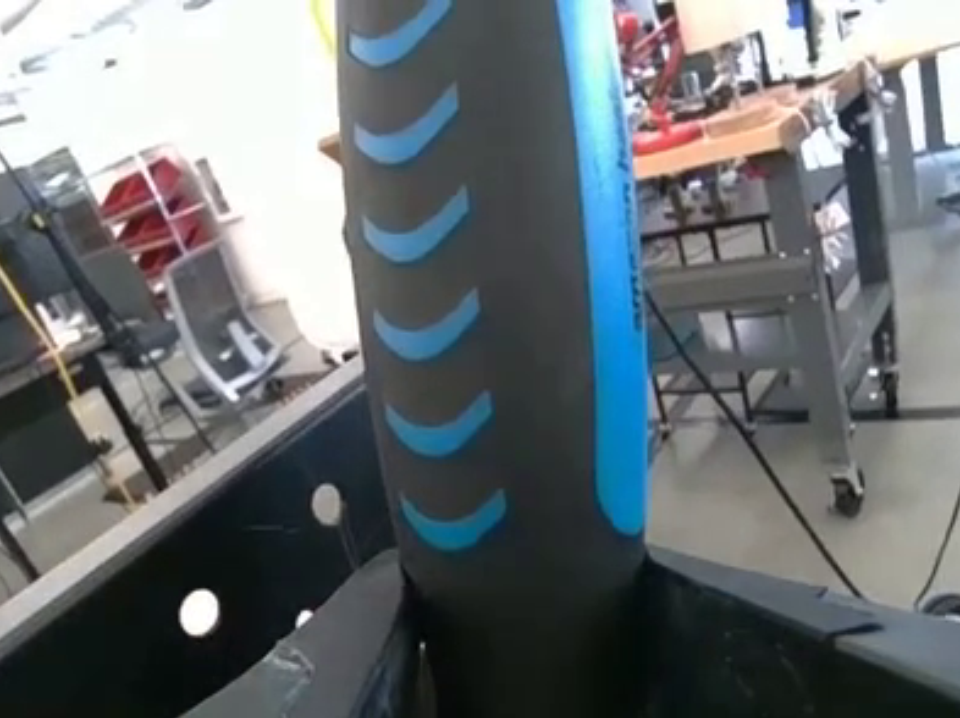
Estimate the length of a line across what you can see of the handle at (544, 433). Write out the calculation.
Physical size ≈ 3.0 cm
Endpoints: (379, 447), (647, 426)
Size in the image = √((647 - 379)² + (447 - 426)²) = 269 px
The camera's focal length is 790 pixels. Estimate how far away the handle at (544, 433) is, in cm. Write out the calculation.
Depth = focal length × physical size / size in the image = 790 × 3.0 / 269 = 8.8 cm
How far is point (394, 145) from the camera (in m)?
0.081
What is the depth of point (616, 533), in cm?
8.8
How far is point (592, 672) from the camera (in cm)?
8.9
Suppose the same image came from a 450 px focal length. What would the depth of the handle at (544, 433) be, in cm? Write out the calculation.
Depth = focal length × physical size / size in the image = 450 × 3.0 / 269 = 5.0 cm
